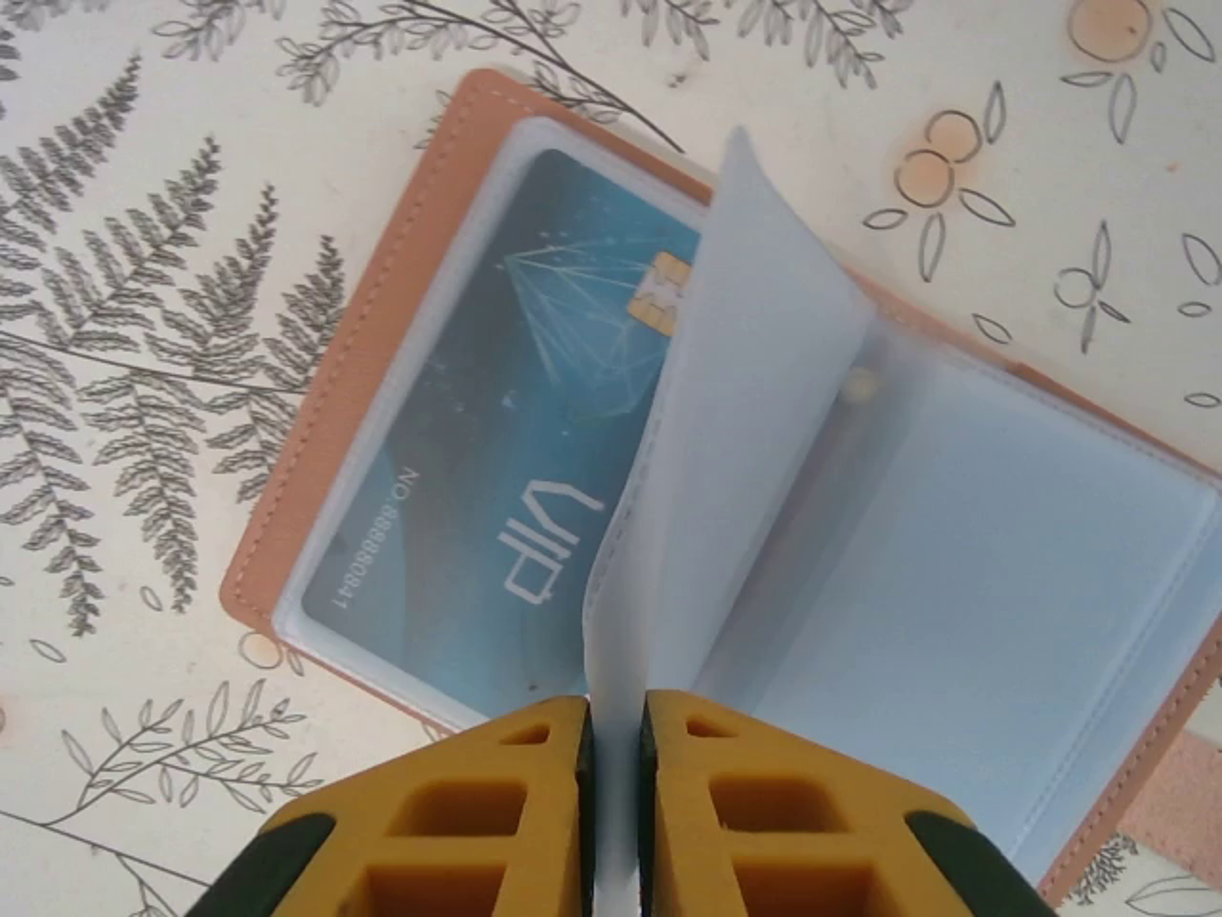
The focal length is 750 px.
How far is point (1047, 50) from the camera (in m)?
0.122
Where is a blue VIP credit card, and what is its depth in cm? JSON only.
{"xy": [451, 572], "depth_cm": 12.9}
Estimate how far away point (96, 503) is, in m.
0.136
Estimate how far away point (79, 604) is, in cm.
13.8
